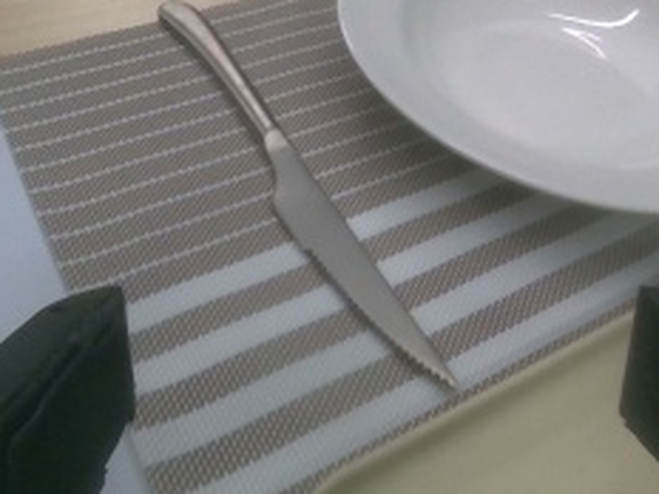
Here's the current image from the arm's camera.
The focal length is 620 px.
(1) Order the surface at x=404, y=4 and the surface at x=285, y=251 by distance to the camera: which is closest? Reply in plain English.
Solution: I'd say the surface at x=285, y=251.
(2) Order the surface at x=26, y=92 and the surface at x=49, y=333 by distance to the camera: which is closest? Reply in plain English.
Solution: I'd say the surface at x=49, y=333.
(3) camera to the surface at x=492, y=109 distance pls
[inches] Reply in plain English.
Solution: Roughly 10.9 in.
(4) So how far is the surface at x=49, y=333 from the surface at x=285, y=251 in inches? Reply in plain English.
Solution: Straight line: 5.8 in.
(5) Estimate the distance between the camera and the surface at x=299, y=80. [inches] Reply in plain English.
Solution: About 11.3 in from the camera.
